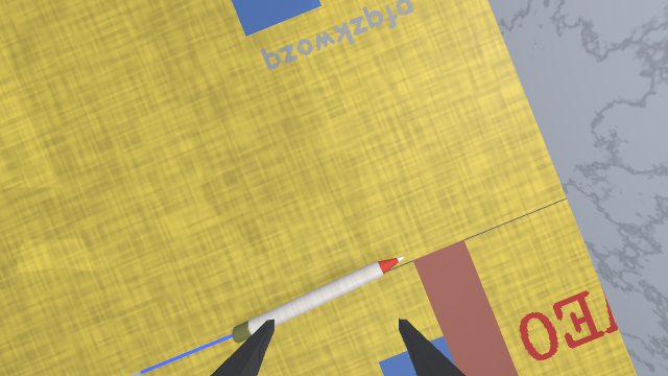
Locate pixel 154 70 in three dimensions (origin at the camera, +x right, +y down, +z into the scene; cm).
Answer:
(-11.6, -7.6, 18.1)

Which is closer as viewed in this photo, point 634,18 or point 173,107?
point 173,107

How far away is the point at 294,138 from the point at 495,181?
0.441ft

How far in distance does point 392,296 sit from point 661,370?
1.195 ft

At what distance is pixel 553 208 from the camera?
0.598ft

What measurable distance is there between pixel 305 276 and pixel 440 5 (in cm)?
19.8

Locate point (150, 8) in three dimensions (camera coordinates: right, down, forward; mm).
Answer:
(-119, -116, 180)

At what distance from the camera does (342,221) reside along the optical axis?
0.182 metres

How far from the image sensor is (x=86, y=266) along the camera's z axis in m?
0.182

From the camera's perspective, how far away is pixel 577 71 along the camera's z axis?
0.866ft

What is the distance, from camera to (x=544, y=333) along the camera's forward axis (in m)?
0.183

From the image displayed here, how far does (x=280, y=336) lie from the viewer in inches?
7.18

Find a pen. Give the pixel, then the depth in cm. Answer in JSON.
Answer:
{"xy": [315, 298], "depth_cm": 17.2}

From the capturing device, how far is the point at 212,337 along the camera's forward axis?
18.2 centimetres

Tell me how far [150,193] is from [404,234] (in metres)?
0.168

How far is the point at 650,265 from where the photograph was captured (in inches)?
10.60

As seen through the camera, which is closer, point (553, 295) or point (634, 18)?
point (553, 295)
